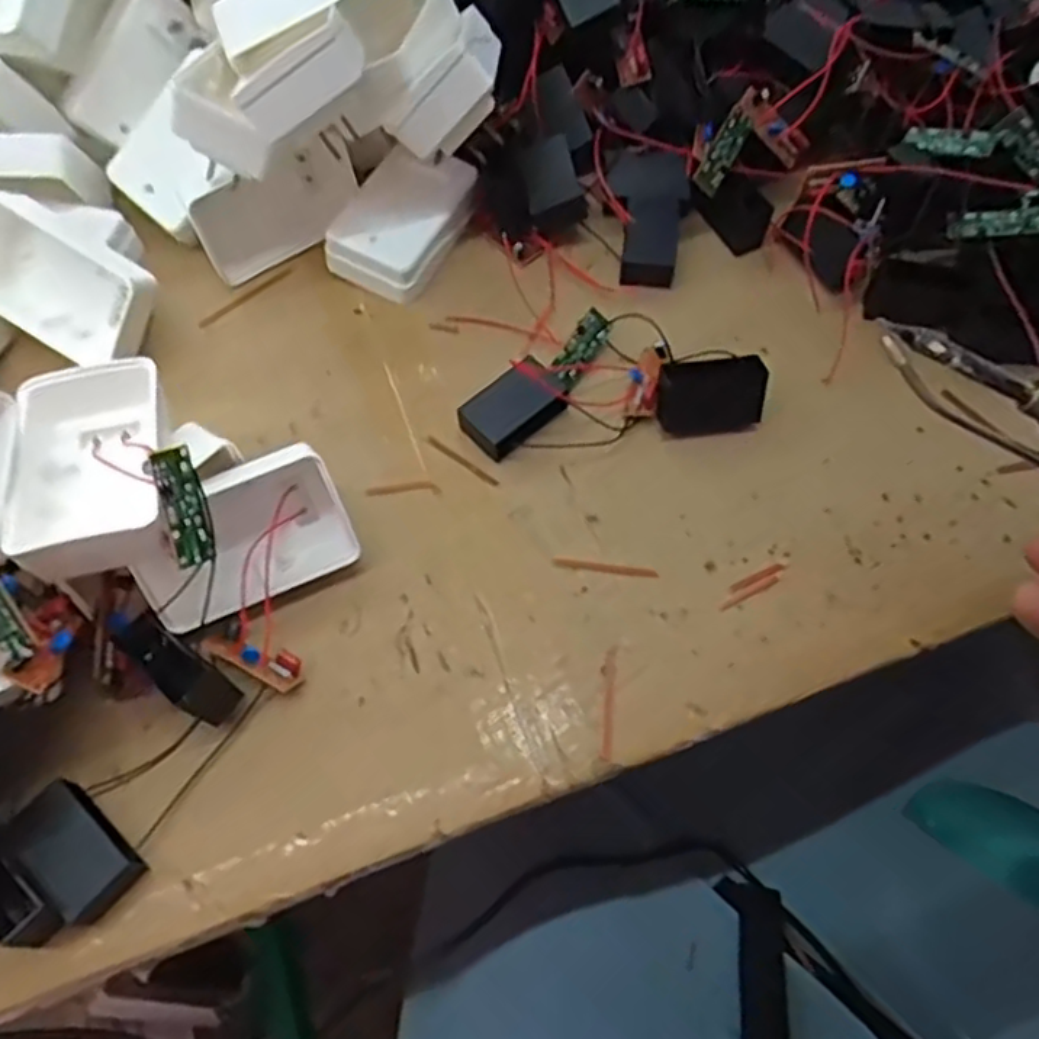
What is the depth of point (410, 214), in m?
0.453
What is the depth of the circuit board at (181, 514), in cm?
31.9
